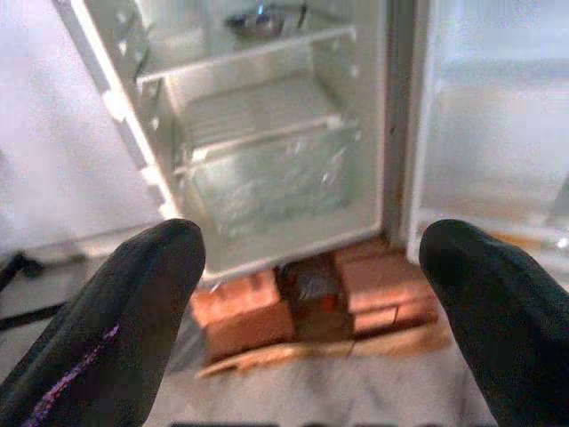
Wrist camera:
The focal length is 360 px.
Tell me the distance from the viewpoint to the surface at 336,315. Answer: It's roughly 945 millimeters from the lens.
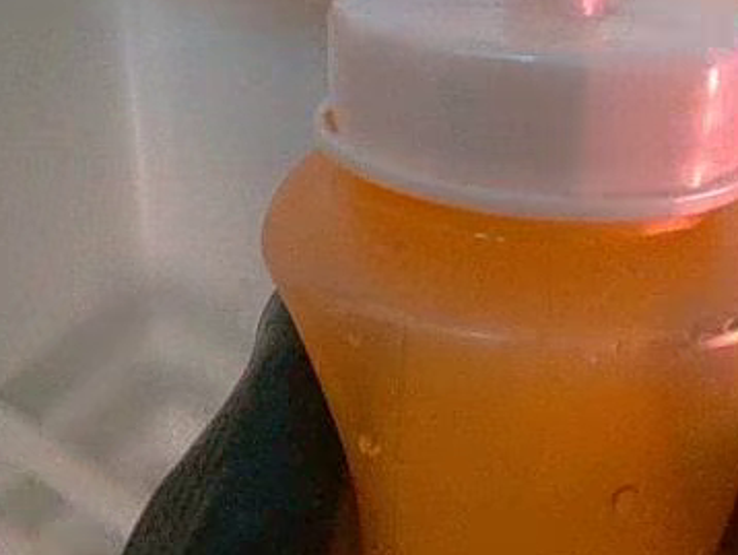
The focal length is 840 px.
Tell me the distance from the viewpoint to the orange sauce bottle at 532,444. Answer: It's roughly 56 millimeters from the lens.
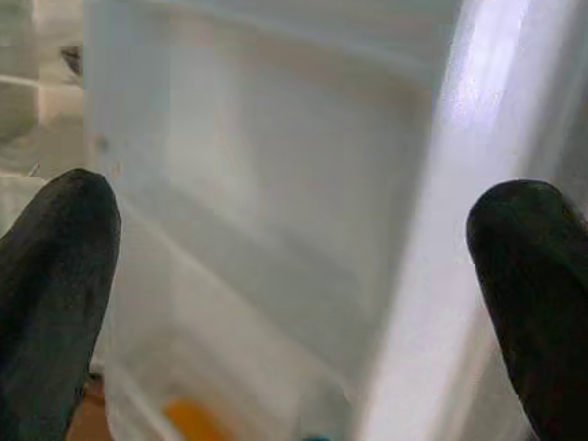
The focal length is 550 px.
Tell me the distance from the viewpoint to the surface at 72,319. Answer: It's roughly 75 millimeters from the lens.
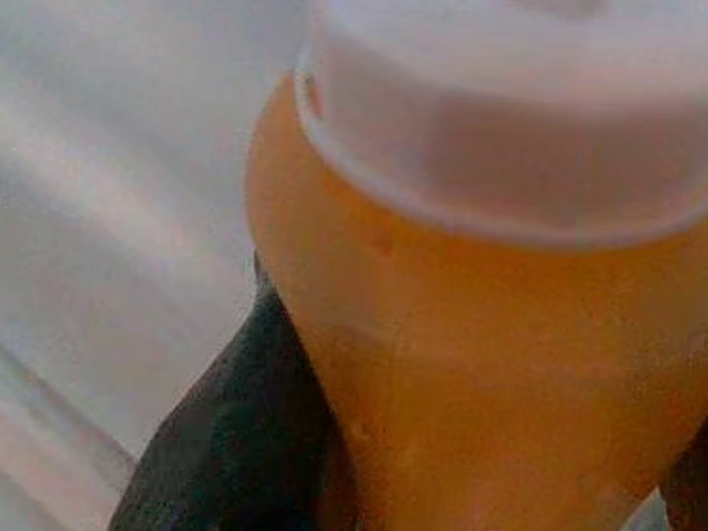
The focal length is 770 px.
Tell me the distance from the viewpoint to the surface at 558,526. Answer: It's roughly 69 millimeters from the lens.
